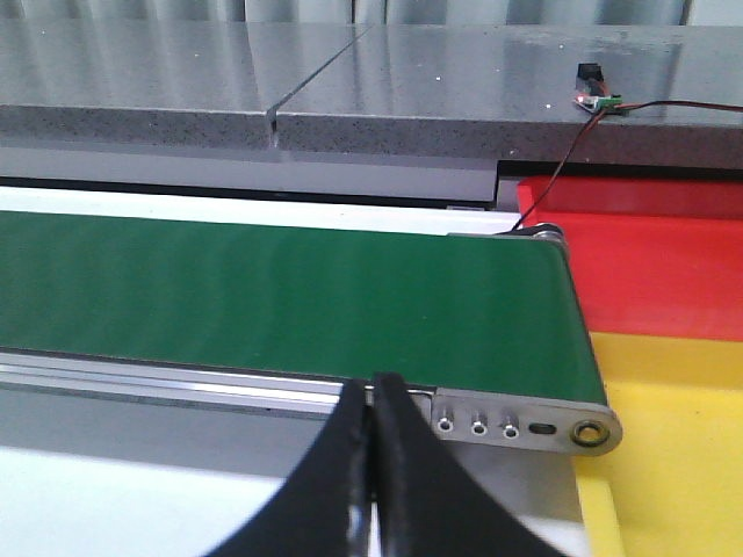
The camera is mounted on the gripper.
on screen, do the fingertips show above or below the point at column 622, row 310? below
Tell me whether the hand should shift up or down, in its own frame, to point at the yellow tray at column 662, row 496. down
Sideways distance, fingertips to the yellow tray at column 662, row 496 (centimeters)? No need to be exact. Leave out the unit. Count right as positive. 14
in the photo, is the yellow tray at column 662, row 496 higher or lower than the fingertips lower
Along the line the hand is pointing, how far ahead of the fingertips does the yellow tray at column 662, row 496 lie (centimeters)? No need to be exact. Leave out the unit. 12
